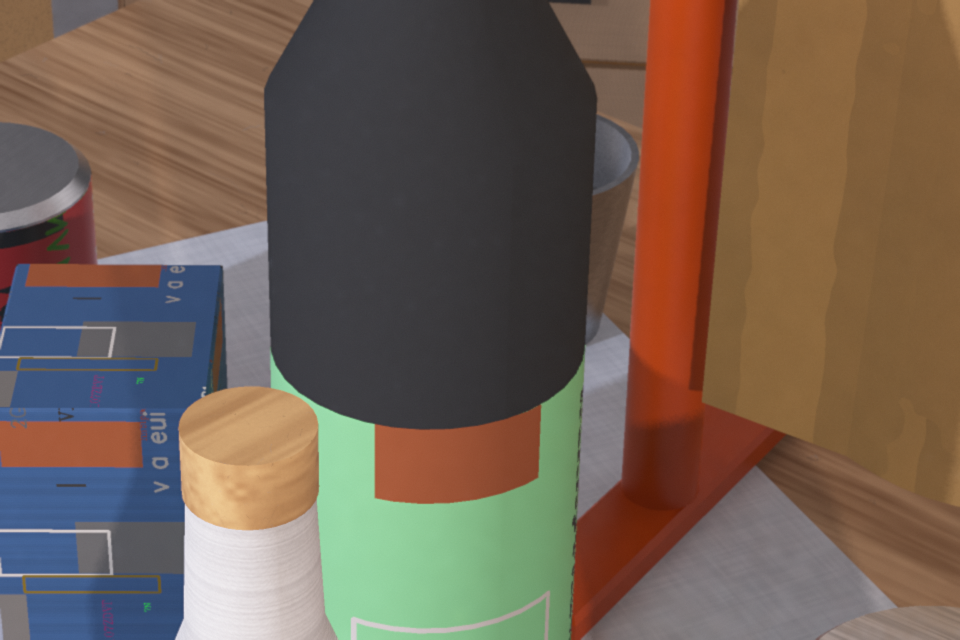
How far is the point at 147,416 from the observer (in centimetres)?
74.2

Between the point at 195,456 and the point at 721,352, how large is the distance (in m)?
0.325

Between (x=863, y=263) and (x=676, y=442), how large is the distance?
0.120 m

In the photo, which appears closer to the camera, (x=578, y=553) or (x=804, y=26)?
(x=804, y=26)

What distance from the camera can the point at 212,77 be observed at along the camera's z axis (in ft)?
3.982

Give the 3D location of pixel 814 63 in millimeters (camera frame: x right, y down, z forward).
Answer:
(100, -76, 790)

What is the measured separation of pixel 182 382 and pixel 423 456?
84mm

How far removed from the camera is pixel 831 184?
0.805 m

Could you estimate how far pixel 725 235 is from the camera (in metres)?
0.836

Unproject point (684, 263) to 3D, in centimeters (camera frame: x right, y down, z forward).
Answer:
(6.7, -1.8, 86.3)

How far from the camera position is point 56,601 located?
0.776 meters

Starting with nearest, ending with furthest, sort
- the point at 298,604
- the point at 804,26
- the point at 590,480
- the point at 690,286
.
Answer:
the point at 298,604 → the point at 804,26 → the point at 690,286 → the point at 590,480

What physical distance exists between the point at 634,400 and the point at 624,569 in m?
0.057

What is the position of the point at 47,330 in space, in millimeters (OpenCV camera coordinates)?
(-126, 3, 774)

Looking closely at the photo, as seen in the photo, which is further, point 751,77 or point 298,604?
point 751,77

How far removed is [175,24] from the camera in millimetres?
1259

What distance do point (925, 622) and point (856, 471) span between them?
12.29 inches

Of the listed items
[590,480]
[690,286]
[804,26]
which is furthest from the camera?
[590,480]

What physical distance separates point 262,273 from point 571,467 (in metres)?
0.346

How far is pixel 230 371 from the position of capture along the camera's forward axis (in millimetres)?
1005

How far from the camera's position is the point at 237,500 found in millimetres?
564

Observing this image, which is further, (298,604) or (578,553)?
(578,553)

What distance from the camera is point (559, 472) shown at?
0.737m
